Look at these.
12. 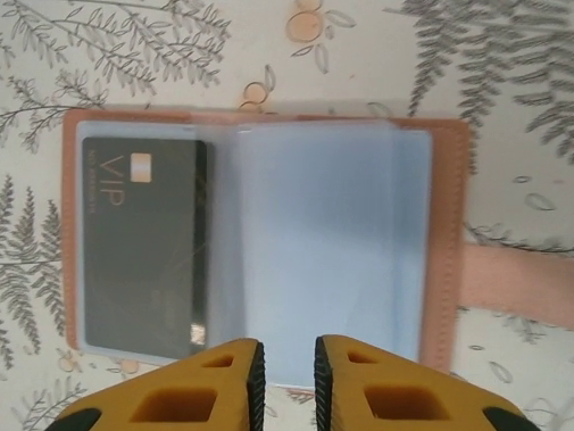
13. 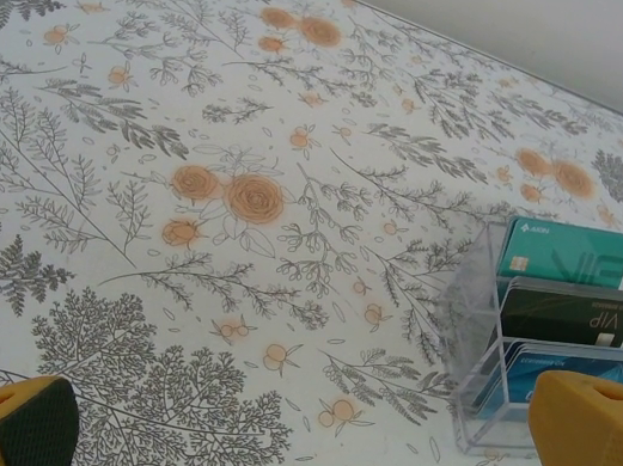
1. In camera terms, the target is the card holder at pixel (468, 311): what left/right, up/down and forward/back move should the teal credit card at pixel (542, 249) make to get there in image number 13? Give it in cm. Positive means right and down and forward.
[-4.3, 3.7, 0.3]
